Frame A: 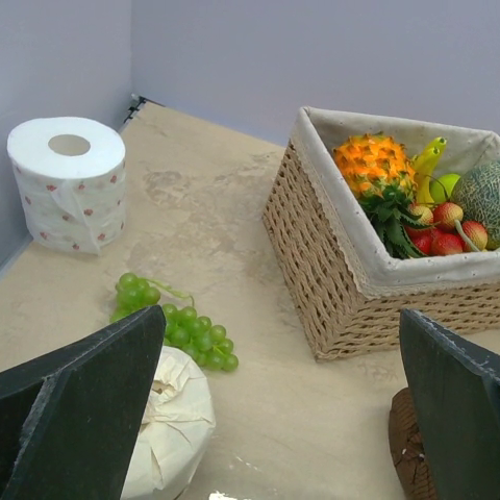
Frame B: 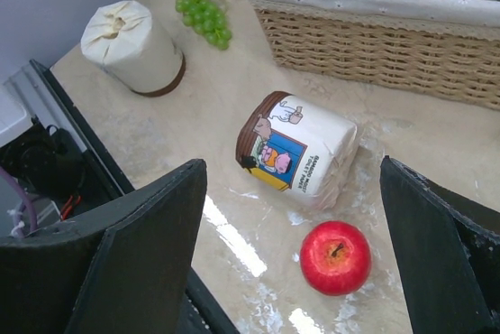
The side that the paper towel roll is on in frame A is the left.
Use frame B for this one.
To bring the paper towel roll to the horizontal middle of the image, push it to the right.
